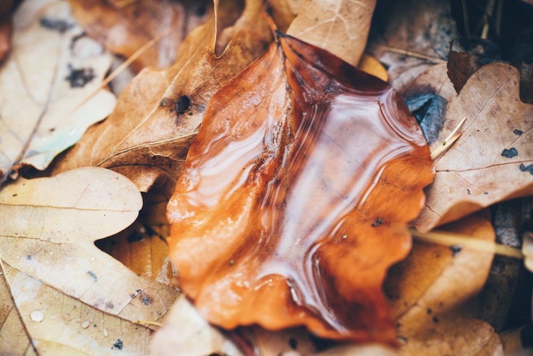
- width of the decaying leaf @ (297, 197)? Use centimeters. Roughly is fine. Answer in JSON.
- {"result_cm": 6}
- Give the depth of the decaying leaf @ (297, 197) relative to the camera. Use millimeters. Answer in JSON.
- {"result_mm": 105}
